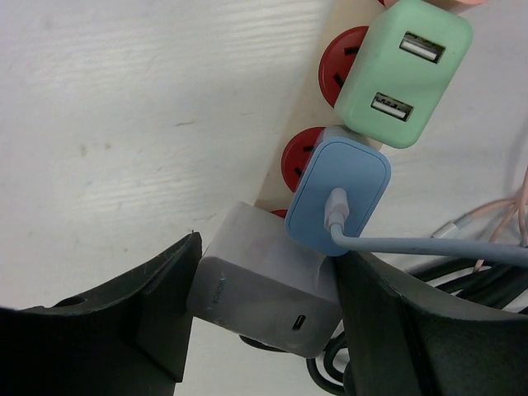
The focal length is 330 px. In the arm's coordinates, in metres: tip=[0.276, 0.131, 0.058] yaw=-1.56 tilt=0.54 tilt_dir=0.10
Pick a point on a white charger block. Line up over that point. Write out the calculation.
White charger block: pixel (264, 301)
Going straight down, the gripper lands at: (267, 242)
Offset right in the image ≈ 0.002 m
Offset up in the image ≈ -0.005 m
Image right, in the arm's axes = (cos(yaw), sin(yaw)) = (cos(-1.56), sin(-1.56)) = (0.011, -1.000)
Image up, in the arm's axes = (-sin(yaw), cos(yaw)) = (1.000, 0.011)
Move = offset right · image right + offset up · image up = 0.002 · (0.011, -1.000) + (-0.005) · (1.000, 0.011) = (-0.005, -0.002) m
New position = tip + move = (0.276, 0.131) + (-0.005, -0.002) = (0.271, 0.129) m
Length of the move = √((-0.005)² + (-0.002)²) = 0.005 m
Lined up to begin with (within 0.02 m)? 0.005 < 0.02, so yes
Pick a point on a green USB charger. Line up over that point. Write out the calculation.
Green USB charger: pixel (404, 70)
Going straight down, the gripper lands at: (267, 242)
Offset right in the image ≈ 0.047 m
Offset up in the image ≈ 0.072 m
Image right, in the arm's axes = (cos(yaw), sin(yaw)) = (cos(-1.56), sin(-1.56)) = (0.011, -1.000)
Image up, in the arm's axes = (-sin(yaw), cos(yaw)) = (1.000, 0.011)
Move = offset right · image right + offset up · image up = 0.047 · (0.011, -1.000) + 0.072 · (1.000, 0.011) = (0.073, -0.046) m
New position = tip + move = (0.276, 0.131) + (0.073, -0.046) = (0.349, 0.085) m
Length of the move = √(0.073² + (-0.046)²) = 0.086 m
Lined up to begin with (within 0.02 m)? 0.086 ≥ 0.02, so no
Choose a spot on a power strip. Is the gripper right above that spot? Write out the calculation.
Power strip: pixel (318, 115)
Going straight down, the gripper lands at: (267, 242)
Offset right in the image ≈ 0.026 m
Offset up in the image ≈ 0.053 m
Image right, in the arm's axes = (cos(yaw), sin(yaw)) = (cos(-1.56), sin(-1.56)) = (0.011, -1.000)
Image up, in the arm's axes = (-sin(yaw), cos(yaw)) = (1.000, 0.011)
Move = offset right · image right + offset up · image up = 0.026 · (0.011, -1.000) + 0.053 · (1.000, 0.011) = (0.053, -0.025) m
New position = tip + move = (0.276, 0.131) + (0.053, -0.025) = (0.329, 0.106) m
Length of the move = √(0.053² + (-0.025)²) = 0.059 m
Lined up (within 0.02 m)? 0.059 ≥ 0.02, so no
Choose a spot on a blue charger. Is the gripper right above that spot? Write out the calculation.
Blue charger: pixel (353, 167)
Going straight down, the gripper lands at: (267, 242)
Offset right in the image ≈ 0.031 m
Offset up in the image ≈ 0.041 m
Image right, in the arm's axes = (cos(yaw), sin(yaw)) = (cos(-1.56), sin(-1.56)) = (0.011, -1.000)
Image up, in the arm's axes = (-sin(yaw), cos(yaw)) = (1.000, 0.011)
Move = offset right · image right + offset up · image up = 0.031 · (0.011, -1.000) + 0.041 · (1.000, 0.011) = (0.041, -0.031) m
New position = tip + move = (0.276, 0.131) + (0.041, -0.031) = (0.317, 0.100) m
Length of the move = √(0.041² + (-0.031)²) = 0.051 m
Lined up (within 0.02 m)? 0.051 ≥ 0.02, so no
